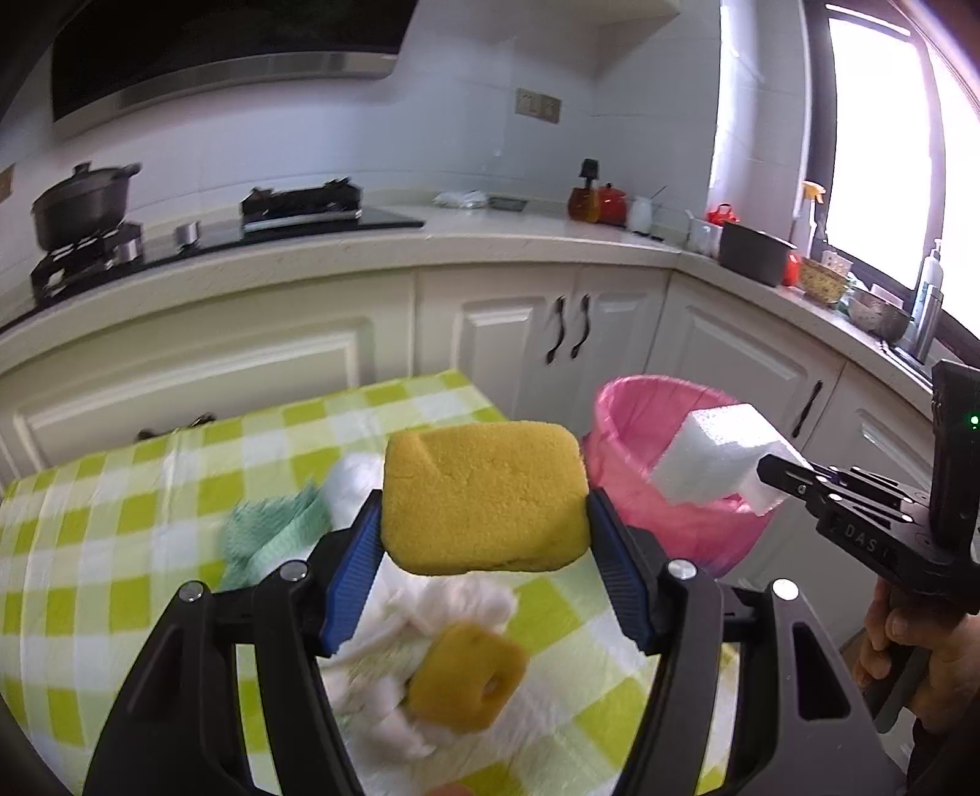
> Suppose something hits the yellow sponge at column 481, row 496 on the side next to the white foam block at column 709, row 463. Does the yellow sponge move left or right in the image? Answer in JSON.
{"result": "left"}
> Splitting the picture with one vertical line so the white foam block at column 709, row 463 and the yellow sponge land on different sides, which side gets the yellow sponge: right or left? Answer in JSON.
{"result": "left"}
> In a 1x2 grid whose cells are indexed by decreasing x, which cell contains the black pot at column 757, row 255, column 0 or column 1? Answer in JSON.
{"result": "column 0"}
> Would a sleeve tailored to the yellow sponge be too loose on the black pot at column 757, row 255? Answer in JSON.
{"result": "no"}
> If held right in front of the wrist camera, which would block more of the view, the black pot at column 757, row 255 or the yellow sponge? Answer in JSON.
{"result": "the black pot"}
